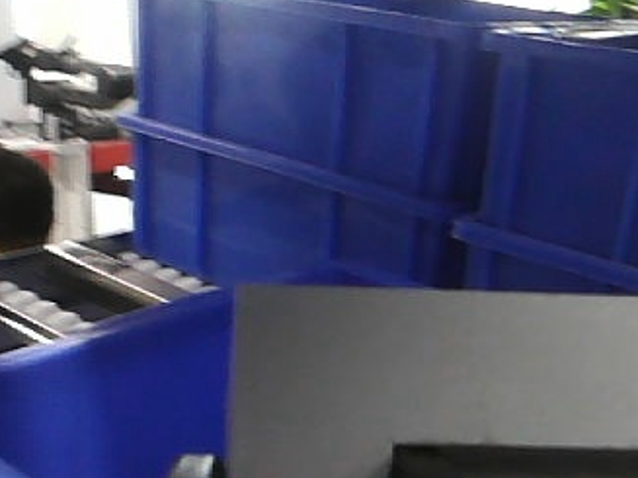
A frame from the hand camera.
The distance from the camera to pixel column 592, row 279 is 74.2 cm.
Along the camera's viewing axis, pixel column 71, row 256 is 111.3 cm out.
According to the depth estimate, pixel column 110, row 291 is 104.4 cm from the camera.
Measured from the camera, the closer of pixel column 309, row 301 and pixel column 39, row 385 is pixel column 309, row 301.
